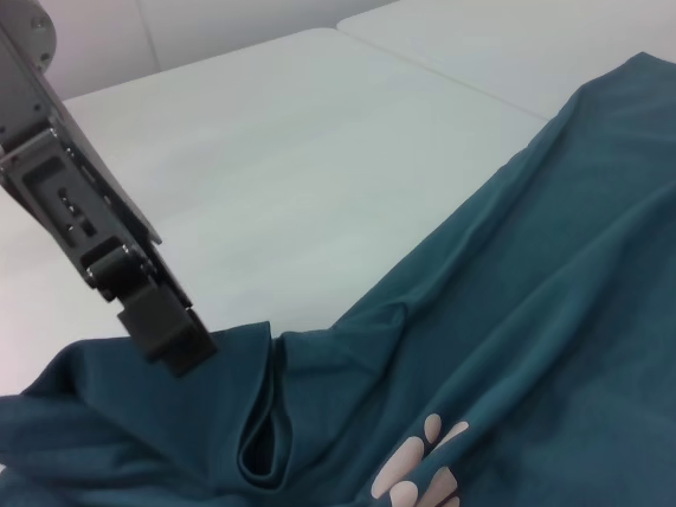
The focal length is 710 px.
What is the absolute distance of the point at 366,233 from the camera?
48.8cm

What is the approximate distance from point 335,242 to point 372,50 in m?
0.37

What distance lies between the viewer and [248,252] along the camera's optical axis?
1.607 ft

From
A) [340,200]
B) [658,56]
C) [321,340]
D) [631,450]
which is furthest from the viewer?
[658,56]

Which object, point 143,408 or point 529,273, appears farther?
point 529,273

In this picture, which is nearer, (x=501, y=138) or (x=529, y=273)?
(x=529, y=273)

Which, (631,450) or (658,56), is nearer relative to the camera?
(631,450)

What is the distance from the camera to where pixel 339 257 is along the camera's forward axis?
0.47m

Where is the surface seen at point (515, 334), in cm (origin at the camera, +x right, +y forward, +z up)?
(8.9, 35.8, -4.1)

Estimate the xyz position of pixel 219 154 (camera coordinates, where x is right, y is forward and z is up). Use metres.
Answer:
(-0.102, 0.622, 0.085)

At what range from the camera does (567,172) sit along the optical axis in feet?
1.68

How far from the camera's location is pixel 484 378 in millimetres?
341

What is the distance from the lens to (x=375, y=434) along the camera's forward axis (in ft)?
1.11

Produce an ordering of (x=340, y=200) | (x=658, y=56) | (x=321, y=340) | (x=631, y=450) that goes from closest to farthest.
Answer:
(x=631, y=450)
(x=321, y=340)
(x=340, y=200)
(x=658, y=56)

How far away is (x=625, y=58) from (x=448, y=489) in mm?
512

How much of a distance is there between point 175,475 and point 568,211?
295mm

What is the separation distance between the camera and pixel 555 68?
674 millimetres

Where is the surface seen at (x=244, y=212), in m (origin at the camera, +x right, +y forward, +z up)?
(-0.070, 0.536, 0.030)

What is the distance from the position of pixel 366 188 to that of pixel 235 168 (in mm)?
124

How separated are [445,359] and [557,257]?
110mm

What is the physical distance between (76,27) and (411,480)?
70.6 cm

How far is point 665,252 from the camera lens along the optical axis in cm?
41.8

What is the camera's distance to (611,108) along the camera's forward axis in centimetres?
58.4
